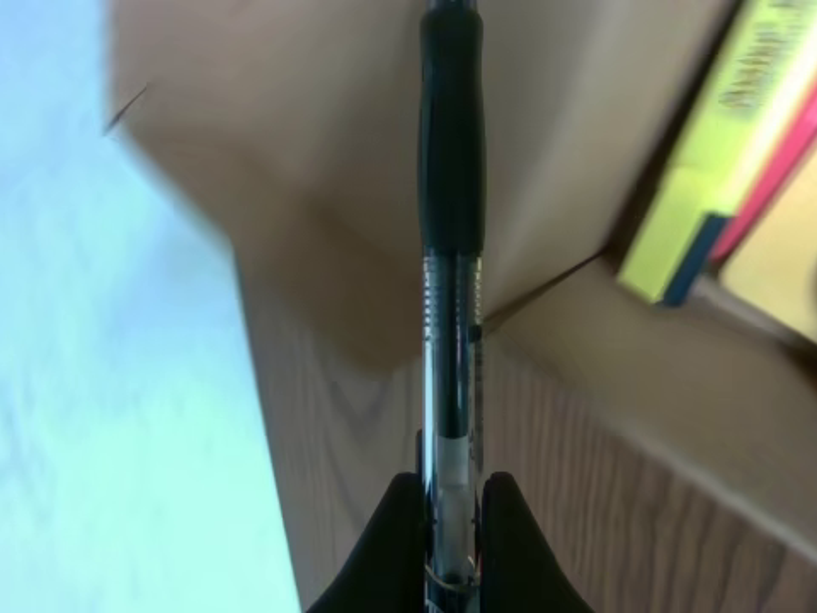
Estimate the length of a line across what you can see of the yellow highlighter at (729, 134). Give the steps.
Actual size ≈ 2.5 cm
Opposite edges: (692, 112), (768, 158)
Size in the image = sqrt((768 - 692)^2 + (158 - 112)^2) = 89 px
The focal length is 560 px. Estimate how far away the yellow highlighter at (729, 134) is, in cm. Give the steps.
Distance = focal length * actual size / size in the image = 560 * 2.5 / 89 = 15.7 cm
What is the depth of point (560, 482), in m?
0.27
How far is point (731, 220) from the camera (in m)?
0.17
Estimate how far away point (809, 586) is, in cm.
22.0
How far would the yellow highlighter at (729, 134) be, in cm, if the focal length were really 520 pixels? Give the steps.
Distance = focal length * actual size / size in the image = 520 * 2.5 / 89 = 14.6 cm
